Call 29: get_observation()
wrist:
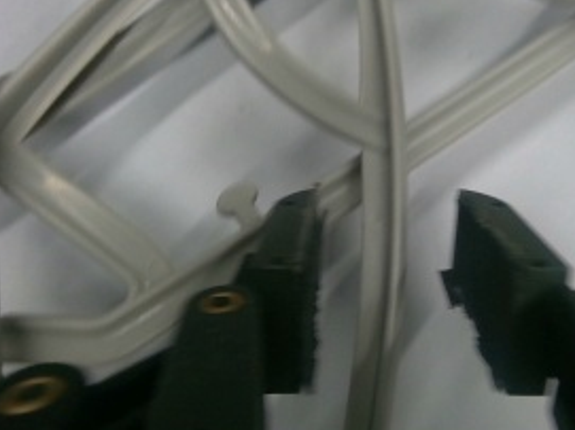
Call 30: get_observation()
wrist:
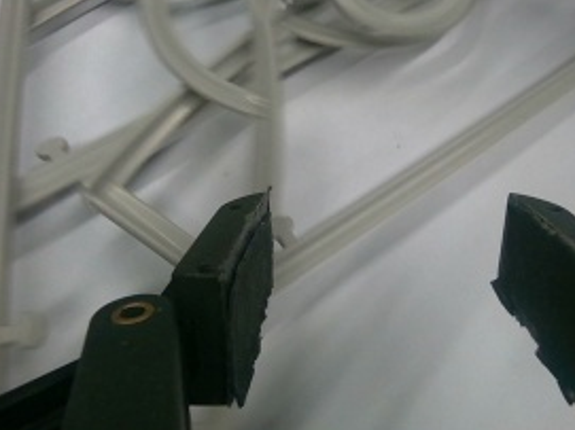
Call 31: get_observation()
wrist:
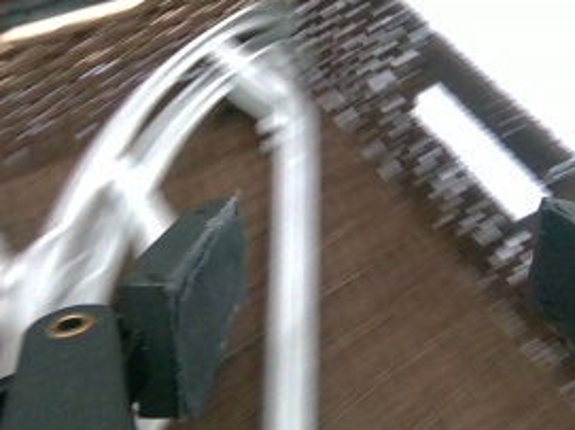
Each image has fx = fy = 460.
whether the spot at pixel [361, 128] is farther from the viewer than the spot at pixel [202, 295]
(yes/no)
yes
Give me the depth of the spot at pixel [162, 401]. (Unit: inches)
2.9
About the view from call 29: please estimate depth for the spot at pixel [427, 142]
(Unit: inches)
5.1
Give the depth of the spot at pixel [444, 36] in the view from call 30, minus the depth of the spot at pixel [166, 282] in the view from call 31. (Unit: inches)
6.2
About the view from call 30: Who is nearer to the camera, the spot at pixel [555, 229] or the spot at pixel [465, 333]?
spot at pixel [555, 229]
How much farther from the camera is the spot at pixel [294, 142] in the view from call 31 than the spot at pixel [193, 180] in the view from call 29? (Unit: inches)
6.4
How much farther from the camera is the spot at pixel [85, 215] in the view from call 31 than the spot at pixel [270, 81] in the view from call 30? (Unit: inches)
2.8
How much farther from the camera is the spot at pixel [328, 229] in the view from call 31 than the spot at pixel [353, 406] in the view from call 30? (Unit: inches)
5.5
